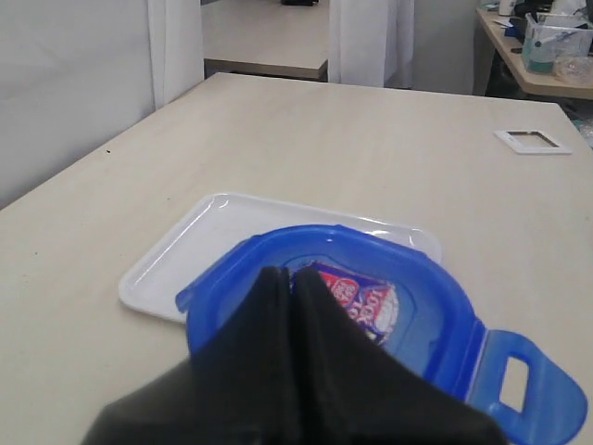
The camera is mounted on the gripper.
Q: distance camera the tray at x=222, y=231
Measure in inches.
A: 18.2
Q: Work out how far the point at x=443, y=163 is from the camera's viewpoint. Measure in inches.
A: 23.8
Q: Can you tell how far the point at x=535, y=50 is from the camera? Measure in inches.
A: 44.1
